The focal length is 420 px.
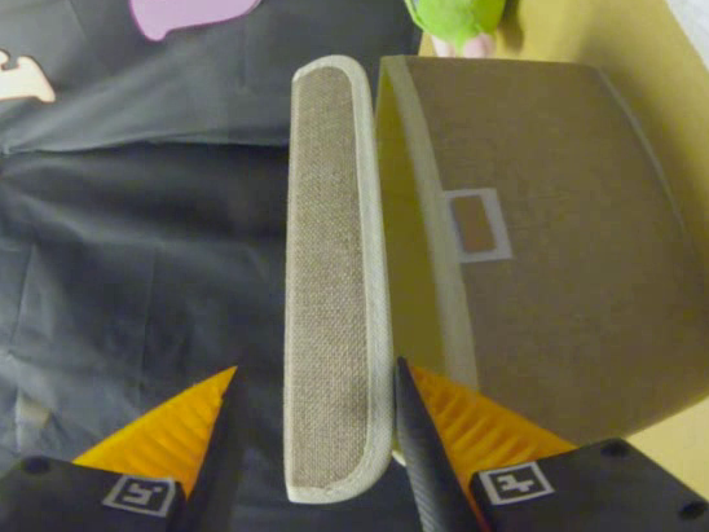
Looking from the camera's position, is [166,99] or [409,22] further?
[166,99]

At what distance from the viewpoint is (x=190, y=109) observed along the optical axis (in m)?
0.931

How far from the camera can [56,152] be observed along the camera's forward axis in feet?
3.303

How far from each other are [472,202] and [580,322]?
81 mm

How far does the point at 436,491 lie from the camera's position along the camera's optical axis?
0.266 feet

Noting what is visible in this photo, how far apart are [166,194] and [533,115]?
0.940 metres

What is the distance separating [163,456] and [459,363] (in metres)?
0.112

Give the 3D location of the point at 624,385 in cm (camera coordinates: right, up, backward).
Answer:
(12.4, -6.8, -16.1)

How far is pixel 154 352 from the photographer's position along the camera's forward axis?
82.2 cm

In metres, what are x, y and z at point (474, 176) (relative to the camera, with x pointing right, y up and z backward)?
(0.058, 0.047, -0.194)

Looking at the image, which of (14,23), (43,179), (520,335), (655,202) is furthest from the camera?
(43,179)

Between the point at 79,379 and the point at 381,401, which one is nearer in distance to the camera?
the point at 381,401

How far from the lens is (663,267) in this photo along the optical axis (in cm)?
18.6

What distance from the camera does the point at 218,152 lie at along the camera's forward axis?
1.012 m

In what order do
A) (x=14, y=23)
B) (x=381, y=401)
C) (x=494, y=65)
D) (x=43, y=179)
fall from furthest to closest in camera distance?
1. (x=43, y=179)
2. (x=14, y=23)
3. (x=494, y=65)
4. (x=381, y=401)

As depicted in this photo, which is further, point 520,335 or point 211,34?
point 211,34

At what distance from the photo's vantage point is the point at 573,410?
0.507 ft

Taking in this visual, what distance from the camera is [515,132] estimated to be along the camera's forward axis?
0.209 metres

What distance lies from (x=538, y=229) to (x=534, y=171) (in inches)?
1.52

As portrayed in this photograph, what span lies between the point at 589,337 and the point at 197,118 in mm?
1048

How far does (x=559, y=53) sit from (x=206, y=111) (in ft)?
2.875

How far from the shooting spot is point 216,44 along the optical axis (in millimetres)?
756

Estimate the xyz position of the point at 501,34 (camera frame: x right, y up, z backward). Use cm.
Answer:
(17.2, 28.7, -38.7)
